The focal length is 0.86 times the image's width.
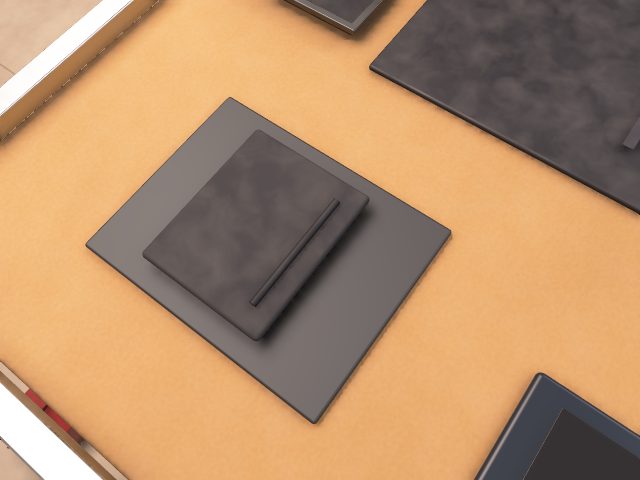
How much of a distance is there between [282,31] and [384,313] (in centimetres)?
45.9

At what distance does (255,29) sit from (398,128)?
0.275m

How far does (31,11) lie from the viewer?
6.511 ft

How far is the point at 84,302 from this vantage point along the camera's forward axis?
660mm

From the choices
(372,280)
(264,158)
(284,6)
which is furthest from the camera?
(284,6)

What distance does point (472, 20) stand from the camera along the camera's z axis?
801 millimetres

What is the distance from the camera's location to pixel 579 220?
0.674m

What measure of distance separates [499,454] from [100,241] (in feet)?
1.698

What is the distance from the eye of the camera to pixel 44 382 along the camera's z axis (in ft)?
2.044

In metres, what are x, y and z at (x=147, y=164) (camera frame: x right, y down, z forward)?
(-0.230, -0.101, 0.737)

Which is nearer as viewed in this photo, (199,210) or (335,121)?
(199,210)

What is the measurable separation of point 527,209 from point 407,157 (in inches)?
6.44

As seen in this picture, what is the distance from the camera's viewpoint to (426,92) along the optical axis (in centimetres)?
75.2

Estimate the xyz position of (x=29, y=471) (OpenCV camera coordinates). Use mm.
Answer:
(-706, 563, 1341)

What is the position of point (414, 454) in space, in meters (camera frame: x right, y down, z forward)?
(0.098, 0.223, 0.573)

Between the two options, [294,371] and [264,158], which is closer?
[294,371]

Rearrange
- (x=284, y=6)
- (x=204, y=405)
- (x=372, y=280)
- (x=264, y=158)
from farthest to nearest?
(x=284, y=6) → (x=264, y=158) → (x=372, y=280) → (x=204, y=405)

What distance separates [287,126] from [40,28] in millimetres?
1634

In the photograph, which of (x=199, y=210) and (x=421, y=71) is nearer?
(x=199, y=210)

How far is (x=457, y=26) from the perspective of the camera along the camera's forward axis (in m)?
0.798

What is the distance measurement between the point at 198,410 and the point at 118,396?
3.64 inches

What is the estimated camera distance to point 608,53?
765 millimetres

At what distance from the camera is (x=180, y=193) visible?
0.707m
